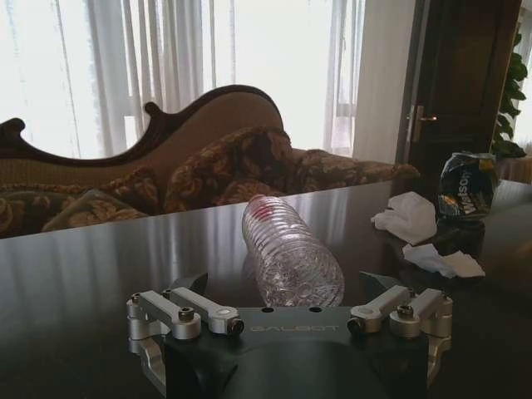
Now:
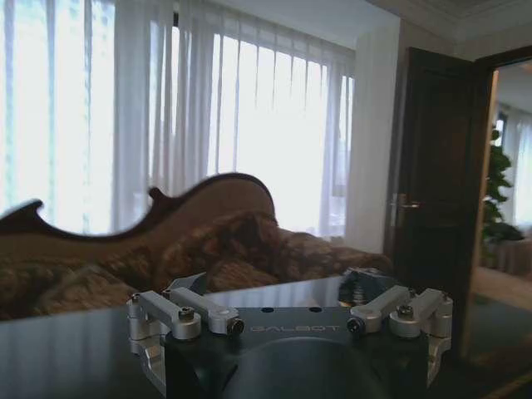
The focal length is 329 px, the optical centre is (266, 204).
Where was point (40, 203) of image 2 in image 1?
[23, 125]
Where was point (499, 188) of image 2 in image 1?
[512, 100]
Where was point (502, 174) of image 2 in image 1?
[518, 85]
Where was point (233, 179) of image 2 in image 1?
[238, 93]
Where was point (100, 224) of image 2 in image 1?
[91, 147]
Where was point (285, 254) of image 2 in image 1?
[301, 172]
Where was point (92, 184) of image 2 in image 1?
[76, 105]
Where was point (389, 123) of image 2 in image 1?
[409, 23]
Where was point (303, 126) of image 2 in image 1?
[306, 34]
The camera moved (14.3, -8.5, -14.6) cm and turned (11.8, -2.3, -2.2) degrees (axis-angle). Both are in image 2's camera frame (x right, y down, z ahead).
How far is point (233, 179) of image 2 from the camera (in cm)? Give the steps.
In image 1: (238, 93)
Lens distortion: small
With the camera's turn undone = (238, 93) rotated by (-11.8, 2.3, 2.2) degrees = (255, 164)
Shift in x = 255 - 233 = 22 px
Pixels from centre = 255 - 266 = -11 px
Depth = (focal length · move right - pixels from centre · move ahead) / shift = (329 · 14.3 - (-11) · (-14.6)) / 22 = (4704.7 - 160.6) / 22 = 4544.1 / 22 = 206.6 cm
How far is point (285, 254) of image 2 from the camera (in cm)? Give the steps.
In image 1: (301, 172)
Lens distortion: small
With the camera's turn undone = (301, 172) rotated by (-11.8, 2.3, 2.2) degrees = (314, 242)
Shift in x = 314 - 285 = 29 px
Pixels from centre = 314 - 266 = 48 px
Depth = (focal length · move right - pixels from centre · move ahead) / shift = (329 · 14.3 - 48 · (-14.6)) / 29 = (4704.7 - (-700.8)) / 29 = 5405.5 / 29 = 186.4 cm
